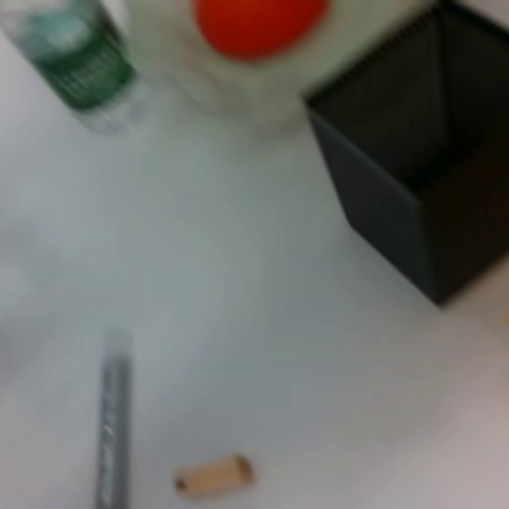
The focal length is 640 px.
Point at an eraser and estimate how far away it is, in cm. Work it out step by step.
Location: (214, 475)
Opposite edges: (176, 489), (252, 466)
Apparent span = sqrt((252 - 176)**2 + (489 - 466)**2) = 79 px
Real span ~ 3.9 cm
Distance from the camera = focal length * real span / apparent span = 640 * 3.9 / 79 = 31.6 cm
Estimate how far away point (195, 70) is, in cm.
40.4
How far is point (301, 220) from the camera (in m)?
0.35
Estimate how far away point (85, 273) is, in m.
0.39
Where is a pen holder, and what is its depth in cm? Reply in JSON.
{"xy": [435, 203], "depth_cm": 23.1}
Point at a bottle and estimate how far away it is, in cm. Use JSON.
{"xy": [80, 58], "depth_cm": 38.8}
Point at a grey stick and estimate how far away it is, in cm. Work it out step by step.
Location: (113, 429)
Opposite edges: (99, 420), (129, 421)
Apparent span = sqrt((129 - 99)**2 + (421 - 420)**2) = 30 px
Real span ~ 1.6 cm
Distance from the camera = focal length * real span / apparent span = 640 * 1.6 / 30 = 34.1 cm
